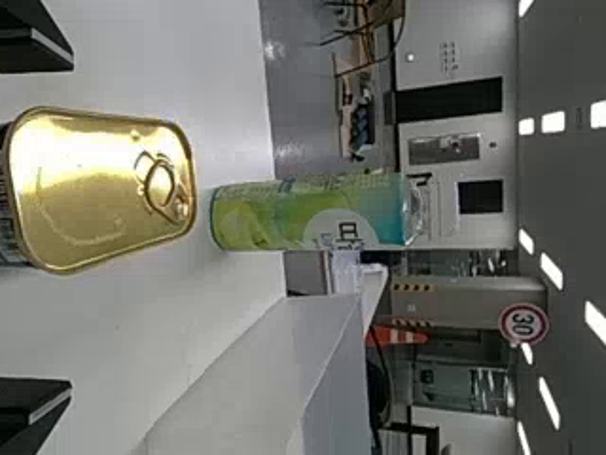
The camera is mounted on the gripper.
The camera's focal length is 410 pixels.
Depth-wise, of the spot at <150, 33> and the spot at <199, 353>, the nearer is the spot at <150, 33>.
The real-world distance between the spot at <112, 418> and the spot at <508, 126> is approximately 901.1 centimetres.
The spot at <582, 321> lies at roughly 549.3 centimetres from the camera.
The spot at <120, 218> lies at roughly 16.0 centimetres from the camera.
